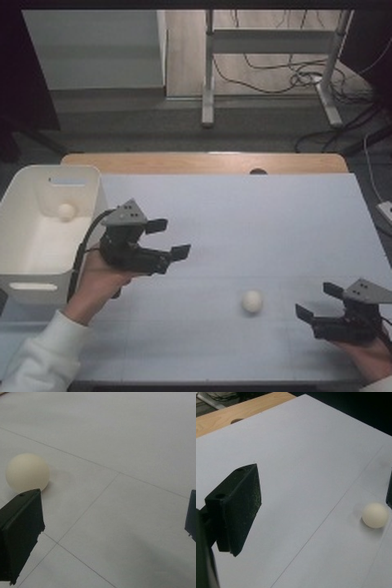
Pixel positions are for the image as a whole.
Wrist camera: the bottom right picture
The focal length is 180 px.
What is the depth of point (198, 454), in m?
0.33
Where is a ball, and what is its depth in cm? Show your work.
Location: (375, 514)
Opposite edges: (361, 515), (389, 515)
Size in pixels = 389 - 361 = 28 px
Real size: about 4.2 cm
Distance = focal length * real size / size in pixels = 180 * 4.2 / 28 = 27.0 cm
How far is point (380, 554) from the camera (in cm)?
26.4
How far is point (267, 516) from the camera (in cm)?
27.0
